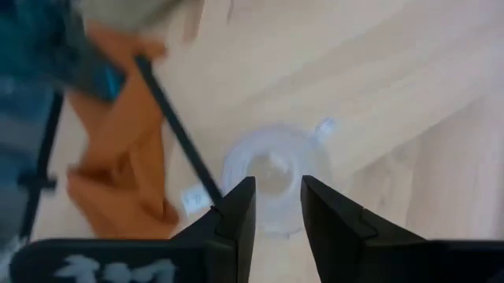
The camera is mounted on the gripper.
[request] Which way is the tan cloth near (116, 181), left or right of the gripper jaws? Return JSON.
[reply] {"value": "left"}
